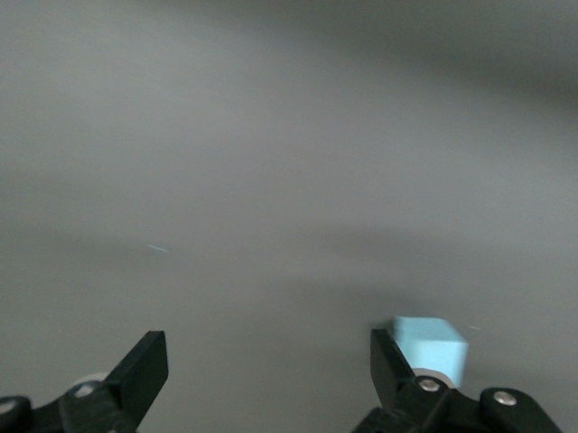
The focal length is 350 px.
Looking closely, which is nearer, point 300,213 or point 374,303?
point 300,213

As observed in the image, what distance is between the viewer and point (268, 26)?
0.378 meters

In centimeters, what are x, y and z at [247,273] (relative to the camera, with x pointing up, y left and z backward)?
(-6.7, 5.5, -44.0)

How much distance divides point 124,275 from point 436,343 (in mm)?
388

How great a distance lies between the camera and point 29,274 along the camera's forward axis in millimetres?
434

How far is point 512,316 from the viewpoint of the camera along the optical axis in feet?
1.525

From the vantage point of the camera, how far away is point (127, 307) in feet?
1.465

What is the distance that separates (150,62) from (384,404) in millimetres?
400

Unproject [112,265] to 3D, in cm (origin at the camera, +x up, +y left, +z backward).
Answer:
(-5.6, 22.4, -43.4)

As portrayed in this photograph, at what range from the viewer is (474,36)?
0.385 meters

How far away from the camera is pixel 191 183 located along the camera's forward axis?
414 mm

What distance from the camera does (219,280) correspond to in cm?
44.1

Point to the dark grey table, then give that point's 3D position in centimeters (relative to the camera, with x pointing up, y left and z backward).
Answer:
(272, 162), at (6.8, 2.3, -41.1)

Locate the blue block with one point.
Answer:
[431, 345]

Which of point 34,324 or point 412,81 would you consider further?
point 34,324

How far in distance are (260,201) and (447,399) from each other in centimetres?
34.0

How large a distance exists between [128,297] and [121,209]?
0.114 metres

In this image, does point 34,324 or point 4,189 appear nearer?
point 4,189

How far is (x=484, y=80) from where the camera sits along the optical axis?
0.396m
